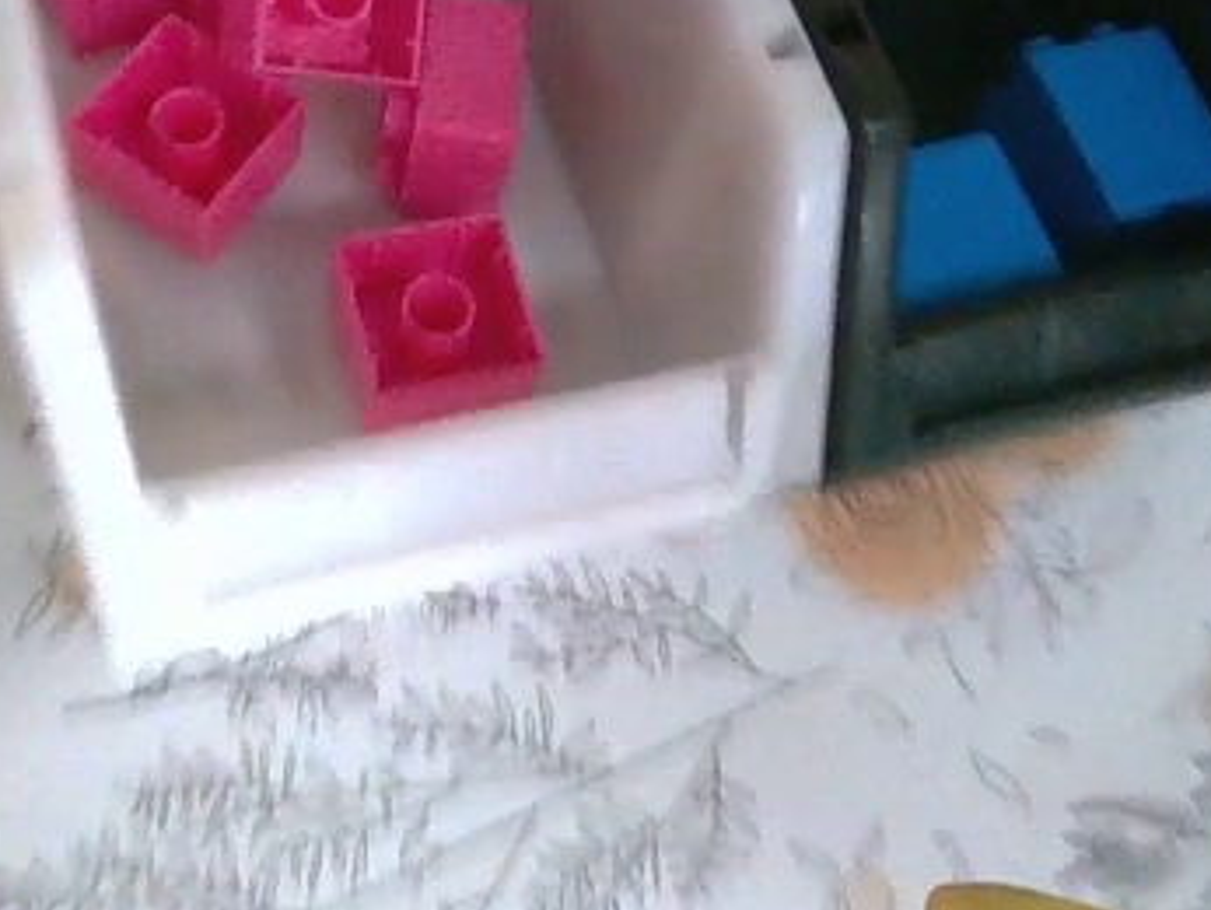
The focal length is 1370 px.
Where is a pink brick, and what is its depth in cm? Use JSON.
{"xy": [446, 131], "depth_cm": 24.4}
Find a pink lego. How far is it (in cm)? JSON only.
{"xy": [183, 141], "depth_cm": 25.6}
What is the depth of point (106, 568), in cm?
19.8
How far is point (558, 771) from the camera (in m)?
0.240
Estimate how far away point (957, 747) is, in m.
0.251
